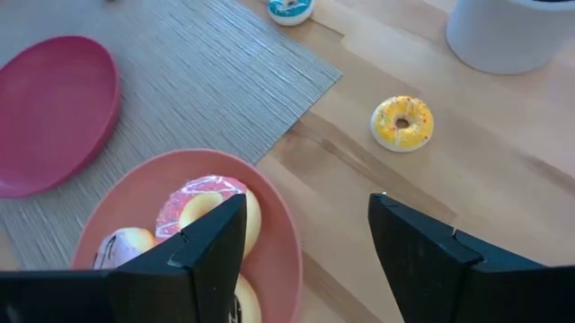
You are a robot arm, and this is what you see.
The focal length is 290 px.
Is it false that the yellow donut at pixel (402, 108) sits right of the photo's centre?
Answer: no
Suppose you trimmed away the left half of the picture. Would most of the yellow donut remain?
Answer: yes
